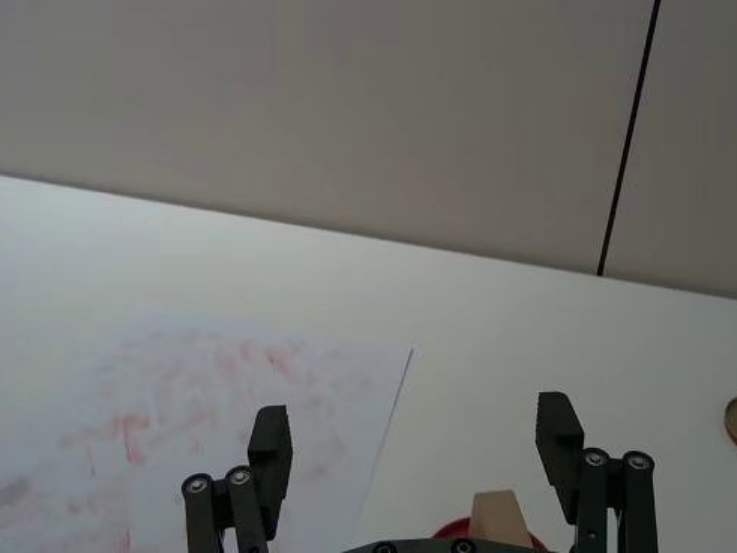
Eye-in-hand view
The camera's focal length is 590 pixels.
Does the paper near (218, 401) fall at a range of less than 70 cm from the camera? yes
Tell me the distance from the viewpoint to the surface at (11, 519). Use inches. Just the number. 11.6
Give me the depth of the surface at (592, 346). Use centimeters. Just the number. 41.2
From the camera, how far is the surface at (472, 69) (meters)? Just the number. 0.449
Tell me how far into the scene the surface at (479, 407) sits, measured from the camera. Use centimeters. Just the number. 36.4
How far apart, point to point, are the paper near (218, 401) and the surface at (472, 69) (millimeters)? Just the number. 303
